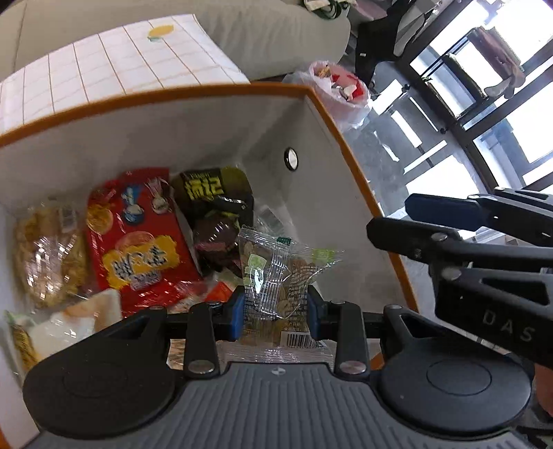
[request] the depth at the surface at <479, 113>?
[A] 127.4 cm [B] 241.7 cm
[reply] A
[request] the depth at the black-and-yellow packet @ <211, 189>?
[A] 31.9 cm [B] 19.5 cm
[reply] B
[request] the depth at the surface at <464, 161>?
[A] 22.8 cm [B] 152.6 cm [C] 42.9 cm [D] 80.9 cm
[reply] B
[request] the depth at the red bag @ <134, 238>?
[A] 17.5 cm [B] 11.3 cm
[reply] A
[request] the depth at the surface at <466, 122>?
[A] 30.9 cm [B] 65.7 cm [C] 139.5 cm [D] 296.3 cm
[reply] C
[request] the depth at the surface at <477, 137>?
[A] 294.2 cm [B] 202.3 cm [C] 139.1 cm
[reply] C
